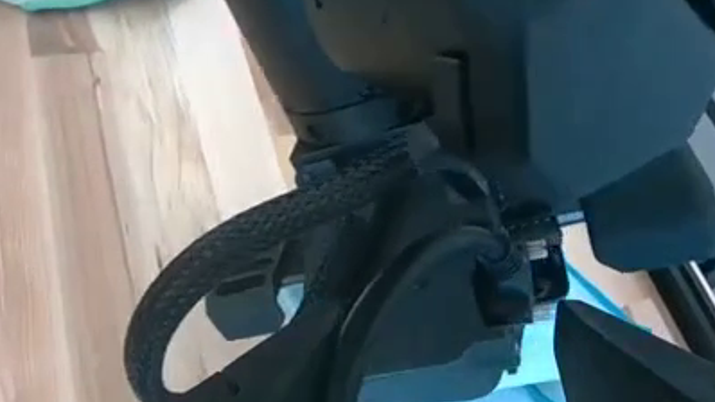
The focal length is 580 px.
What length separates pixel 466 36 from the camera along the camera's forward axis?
0.08 m

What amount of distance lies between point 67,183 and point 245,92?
0.410ft

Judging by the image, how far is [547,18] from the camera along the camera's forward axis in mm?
83

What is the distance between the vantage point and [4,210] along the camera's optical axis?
12.97 inches

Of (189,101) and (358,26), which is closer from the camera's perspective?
(358,26)

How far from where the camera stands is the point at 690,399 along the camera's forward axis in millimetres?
65

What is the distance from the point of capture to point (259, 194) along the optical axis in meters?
0.37

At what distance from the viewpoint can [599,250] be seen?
0.17 metres

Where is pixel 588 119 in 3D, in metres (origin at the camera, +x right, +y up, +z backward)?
(0.039, 0.014, -0.096)

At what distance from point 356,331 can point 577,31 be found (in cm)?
6.2

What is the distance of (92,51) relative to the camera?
15.54 inches

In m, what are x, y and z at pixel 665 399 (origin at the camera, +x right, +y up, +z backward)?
(0.040, -0.025, -0.071)

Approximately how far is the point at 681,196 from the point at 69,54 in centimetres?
37.1

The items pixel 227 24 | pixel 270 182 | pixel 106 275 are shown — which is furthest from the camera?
pixel 227 24

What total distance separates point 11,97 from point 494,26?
14.39 inches

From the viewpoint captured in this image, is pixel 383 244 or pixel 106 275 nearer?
pixel 383 244

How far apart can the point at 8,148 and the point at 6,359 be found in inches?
4.94

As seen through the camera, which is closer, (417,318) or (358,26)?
(358,26)

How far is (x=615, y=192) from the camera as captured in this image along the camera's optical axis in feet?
0.55

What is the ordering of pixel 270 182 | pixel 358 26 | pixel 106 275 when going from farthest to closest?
pixel 270 182, pixel 106 275, pixel 358 26

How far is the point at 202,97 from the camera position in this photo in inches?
15.48

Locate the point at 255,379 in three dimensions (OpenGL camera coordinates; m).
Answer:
(-0.012, -0.022, -0.071)

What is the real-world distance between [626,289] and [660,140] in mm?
308
